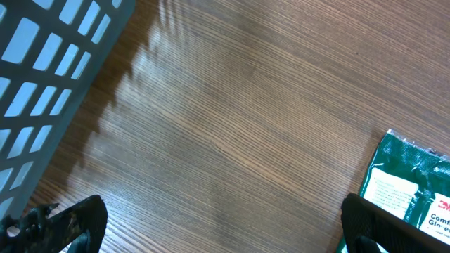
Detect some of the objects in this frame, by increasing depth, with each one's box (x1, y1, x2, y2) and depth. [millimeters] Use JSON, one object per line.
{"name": "gray plastic basket", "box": [0, 0, 135, 219], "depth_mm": 157}
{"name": "green plastic packet", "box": [359, 129, 450, 245], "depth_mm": 248}

